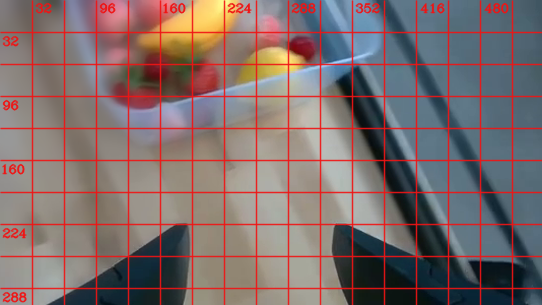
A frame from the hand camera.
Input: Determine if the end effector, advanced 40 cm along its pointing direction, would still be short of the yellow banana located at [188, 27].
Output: no
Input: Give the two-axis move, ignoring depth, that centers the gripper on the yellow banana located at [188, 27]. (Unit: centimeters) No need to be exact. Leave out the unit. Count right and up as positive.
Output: (-5, 8)
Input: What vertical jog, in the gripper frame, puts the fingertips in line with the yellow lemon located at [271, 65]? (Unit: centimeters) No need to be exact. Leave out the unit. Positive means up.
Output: 5
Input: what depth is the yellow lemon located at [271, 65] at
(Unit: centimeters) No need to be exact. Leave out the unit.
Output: 25
